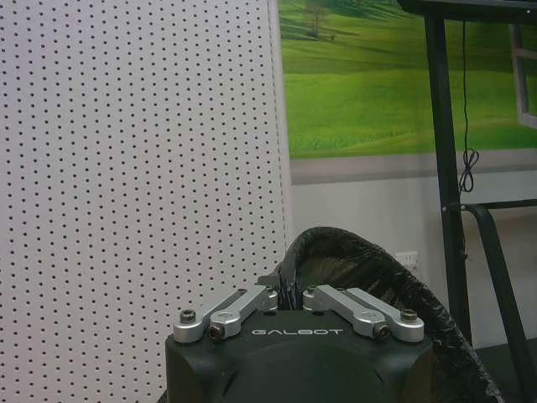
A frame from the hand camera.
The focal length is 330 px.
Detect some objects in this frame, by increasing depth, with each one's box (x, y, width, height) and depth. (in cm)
1. white perforated board: [0, 0, 291, 403]; 49.9 cm
2. black metal frame: [425, 15, 112, 388]; 101.9 cm
3. white wall socket: [395, 251, 28, 29]; 113.4 cm
4. green landscape picture: [279, 0, 258, 159]; 114.0 cm
5. black coiled cable: [459, 22, 21, 171]; 117.8 cm

